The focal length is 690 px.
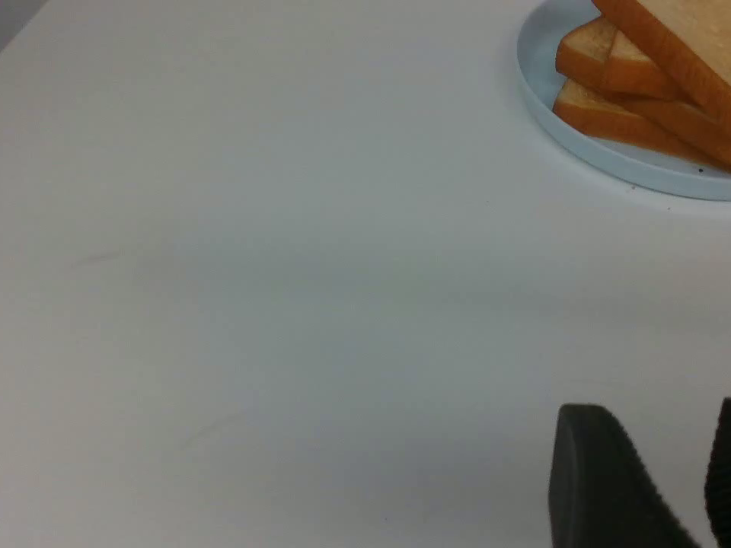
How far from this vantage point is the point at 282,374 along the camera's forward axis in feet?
0.826

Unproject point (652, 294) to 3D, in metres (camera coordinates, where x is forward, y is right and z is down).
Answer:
(0.278, 0.118, 0.009)

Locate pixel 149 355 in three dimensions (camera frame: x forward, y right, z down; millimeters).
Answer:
(257, -79, 30)

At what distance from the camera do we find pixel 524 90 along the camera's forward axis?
0.353 metres

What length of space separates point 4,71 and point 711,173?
0.365 m

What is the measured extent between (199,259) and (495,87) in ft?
0.624

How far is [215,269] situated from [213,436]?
7.7 centimetres

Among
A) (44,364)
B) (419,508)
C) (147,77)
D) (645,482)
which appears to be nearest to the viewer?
(645,482)

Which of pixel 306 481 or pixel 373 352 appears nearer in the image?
pixel 306 481

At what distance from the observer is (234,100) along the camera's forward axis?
0.364 metres

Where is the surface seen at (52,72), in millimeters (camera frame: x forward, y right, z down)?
(378, -166, -107)

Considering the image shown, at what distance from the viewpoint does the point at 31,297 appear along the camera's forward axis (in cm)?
27.5

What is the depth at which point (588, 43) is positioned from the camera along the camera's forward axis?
33.9cm

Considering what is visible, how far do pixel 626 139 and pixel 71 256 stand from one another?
26.2 centimetres

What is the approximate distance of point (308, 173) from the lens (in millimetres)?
326

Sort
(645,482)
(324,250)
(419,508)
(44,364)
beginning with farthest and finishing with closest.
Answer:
(324,250), (44,364), (419,508), (645,482)

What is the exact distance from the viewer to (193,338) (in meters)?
0.263

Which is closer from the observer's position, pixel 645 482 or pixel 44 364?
pixel 645 482

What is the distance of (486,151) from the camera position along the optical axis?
339mm

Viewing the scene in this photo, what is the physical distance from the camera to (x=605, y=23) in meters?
0.349

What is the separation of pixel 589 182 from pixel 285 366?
6.76 inches

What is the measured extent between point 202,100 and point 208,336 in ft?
0.505

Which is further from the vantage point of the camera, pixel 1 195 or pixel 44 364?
pixel 1 195
